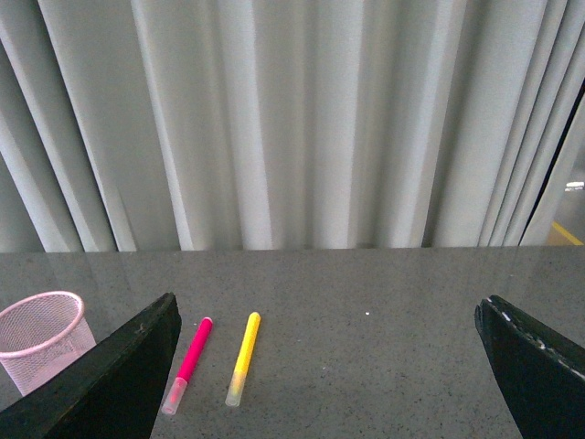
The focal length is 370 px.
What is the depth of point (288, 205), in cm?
66.6
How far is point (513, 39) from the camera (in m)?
0.47
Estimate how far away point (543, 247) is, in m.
0.64
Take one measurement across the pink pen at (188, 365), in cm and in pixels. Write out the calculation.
Actual size ≈ 13.0 cm
Edge pixels: (167, 413), (210, 318)
Apparent size = √((210 − 167)² + (413 − 318)²) = 104 px
